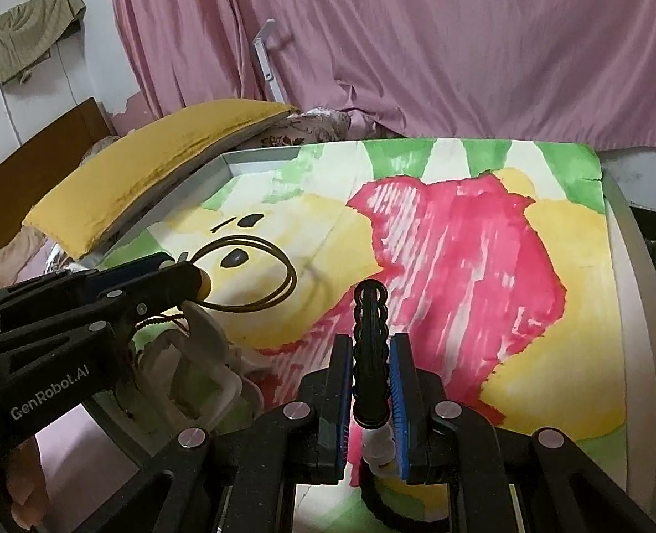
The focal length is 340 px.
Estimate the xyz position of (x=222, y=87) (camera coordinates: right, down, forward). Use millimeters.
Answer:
(-525, -842, 1415)

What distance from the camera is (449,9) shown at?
88.1 centimetres

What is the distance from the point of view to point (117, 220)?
0.532 m

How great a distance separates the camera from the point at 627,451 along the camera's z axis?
0.081 metres

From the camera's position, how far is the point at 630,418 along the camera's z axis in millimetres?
89

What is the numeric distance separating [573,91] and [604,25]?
12.05 inches

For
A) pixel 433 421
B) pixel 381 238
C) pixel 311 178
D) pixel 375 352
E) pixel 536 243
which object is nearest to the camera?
pixel 433 421

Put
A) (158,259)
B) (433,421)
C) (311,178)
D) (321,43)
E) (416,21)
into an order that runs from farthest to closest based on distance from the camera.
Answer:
(321,43) → (416,21) → (311,178) → (158,259) → (433,421)

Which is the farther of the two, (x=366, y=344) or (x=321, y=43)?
(x=321, y=43)

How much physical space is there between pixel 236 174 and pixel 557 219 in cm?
31.4

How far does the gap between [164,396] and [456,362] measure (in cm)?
13.3

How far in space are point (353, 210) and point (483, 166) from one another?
104mm

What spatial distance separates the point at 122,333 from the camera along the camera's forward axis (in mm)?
112

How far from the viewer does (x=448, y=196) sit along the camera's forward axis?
228 mm

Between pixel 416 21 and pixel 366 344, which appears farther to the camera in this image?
pixel 416 21

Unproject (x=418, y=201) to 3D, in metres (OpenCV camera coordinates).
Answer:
(0.064, -0.047, 0.236)

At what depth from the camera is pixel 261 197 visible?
0.312 m

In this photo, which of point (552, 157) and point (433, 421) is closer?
point (433, 421)

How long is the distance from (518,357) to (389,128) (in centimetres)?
126.6

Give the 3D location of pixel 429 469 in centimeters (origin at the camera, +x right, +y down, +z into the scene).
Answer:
(2.0, 4.3, 6.1)

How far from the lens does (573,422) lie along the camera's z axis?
0.339 ft

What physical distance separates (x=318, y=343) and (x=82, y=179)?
28.58 inches

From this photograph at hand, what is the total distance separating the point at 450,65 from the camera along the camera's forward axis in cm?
101.4
